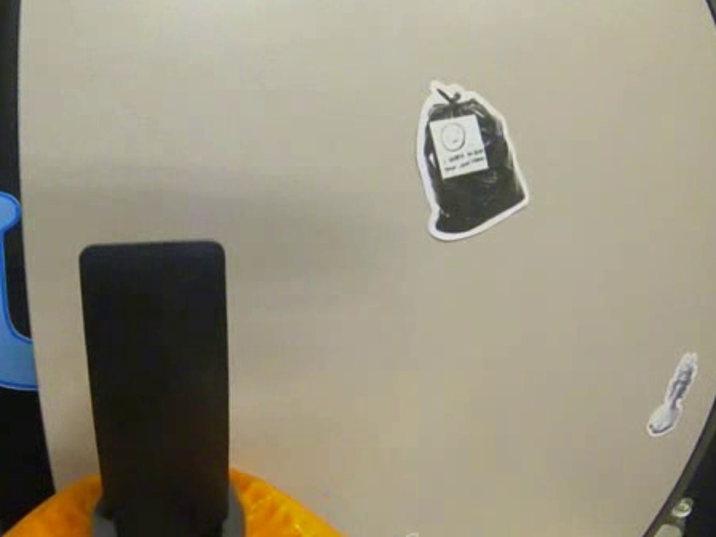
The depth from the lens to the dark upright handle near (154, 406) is 102 mm.
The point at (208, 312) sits 103 mm from the camera.
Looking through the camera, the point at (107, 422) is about 99 mm away.
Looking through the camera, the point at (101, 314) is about 95 mm away.
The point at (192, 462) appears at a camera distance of 106 mm.
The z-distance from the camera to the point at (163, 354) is 101 mm.
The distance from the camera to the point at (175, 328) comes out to 101 mm.
